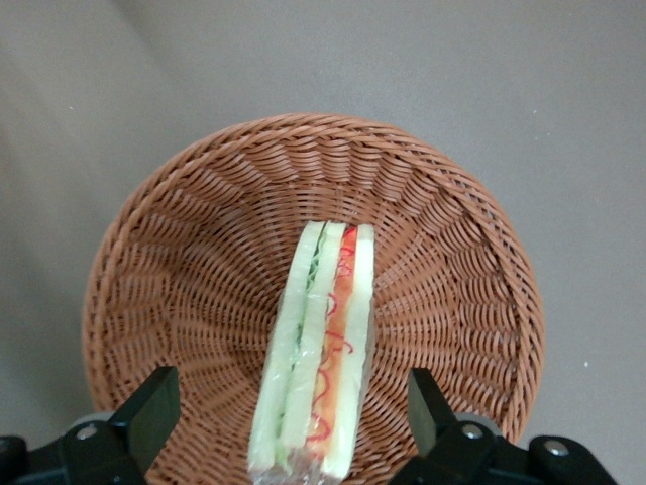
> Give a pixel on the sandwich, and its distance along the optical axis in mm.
x=323, y=334, 207mm
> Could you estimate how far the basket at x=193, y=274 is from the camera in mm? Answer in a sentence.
It's roughly 286mm from the lens.
